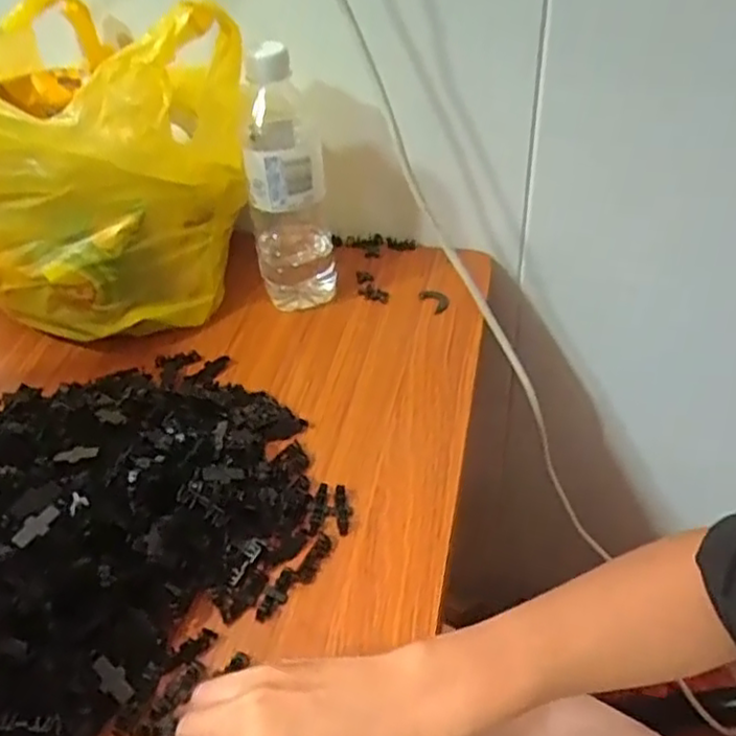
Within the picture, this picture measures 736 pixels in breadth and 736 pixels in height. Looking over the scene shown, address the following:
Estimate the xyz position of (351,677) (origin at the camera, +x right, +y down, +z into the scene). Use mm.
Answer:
(-7, 139, 318)

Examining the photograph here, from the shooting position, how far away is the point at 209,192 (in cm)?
58.9

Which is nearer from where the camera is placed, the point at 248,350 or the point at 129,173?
the point at 129,173

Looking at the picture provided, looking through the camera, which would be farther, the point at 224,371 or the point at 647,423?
the point at 647,423

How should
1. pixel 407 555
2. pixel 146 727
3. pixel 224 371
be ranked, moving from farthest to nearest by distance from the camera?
pixel 224 371 > pixel 407 555 > pixel 146 727

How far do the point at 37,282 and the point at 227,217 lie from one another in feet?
0.541

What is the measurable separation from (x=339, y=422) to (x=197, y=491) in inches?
5.07

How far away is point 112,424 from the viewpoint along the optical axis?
0.454 m

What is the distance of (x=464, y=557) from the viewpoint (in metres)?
0.893

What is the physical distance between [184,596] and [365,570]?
0.108 metres

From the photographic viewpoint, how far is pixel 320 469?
0.485 meters

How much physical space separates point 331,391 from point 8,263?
0.897ft

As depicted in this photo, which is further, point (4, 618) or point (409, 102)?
point (409, 102)

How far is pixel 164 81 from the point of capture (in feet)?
1.553

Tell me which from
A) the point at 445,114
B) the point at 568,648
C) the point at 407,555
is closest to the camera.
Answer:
the point at 568,648

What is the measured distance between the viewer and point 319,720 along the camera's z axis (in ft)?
0.975

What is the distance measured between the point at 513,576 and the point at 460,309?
0.437m

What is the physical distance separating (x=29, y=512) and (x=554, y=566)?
66.0cm

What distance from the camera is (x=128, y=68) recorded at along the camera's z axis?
1.532 ft

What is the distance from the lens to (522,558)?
873mm

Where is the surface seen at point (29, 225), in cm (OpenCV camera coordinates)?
(-26.0, -11.0, 54.6)

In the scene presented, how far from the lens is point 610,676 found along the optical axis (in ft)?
1.094

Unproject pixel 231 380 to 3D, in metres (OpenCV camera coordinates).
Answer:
(-0.109, 0.010, 0.565)
